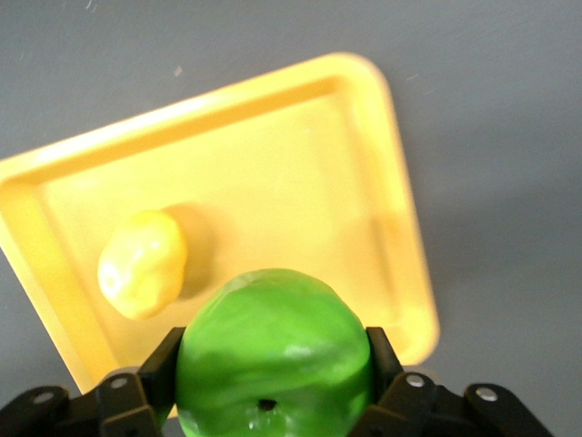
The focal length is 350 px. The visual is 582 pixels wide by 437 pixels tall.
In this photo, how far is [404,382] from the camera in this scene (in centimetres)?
10.7

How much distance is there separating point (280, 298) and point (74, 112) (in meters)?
0.260

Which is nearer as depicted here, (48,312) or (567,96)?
(567,96)

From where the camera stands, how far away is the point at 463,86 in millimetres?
271

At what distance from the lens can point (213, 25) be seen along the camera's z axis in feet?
0.863

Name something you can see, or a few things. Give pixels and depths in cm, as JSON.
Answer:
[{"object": "apple", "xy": [274, 350], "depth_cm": 11.8}, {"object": "tray", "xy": [300, 174], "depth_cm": 29.1}]

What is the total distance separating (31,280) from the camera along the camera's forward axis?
28.6 centimetres

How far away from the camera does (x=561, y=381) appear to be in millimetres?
342

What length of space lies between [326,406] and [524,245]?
0.886 ft

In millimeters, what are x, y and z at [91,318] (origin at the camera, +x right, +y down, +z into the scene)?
(-189, 92, 326)

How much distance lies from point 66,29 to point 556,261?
0.447 m

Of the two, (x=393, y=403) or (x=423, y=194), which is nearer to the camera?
(x=393, y=403)

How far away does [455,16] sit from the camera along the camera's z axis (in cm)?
25.8

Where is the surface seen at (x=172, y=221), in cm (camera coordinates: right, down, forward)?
(-9.9, 0.1, 28.7)

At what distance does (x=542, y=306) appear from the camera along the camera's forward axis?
32.1 cm

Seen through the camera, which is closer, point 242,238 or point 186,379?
point 186,379

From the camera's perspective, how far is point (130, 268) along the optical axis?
261 millimetres
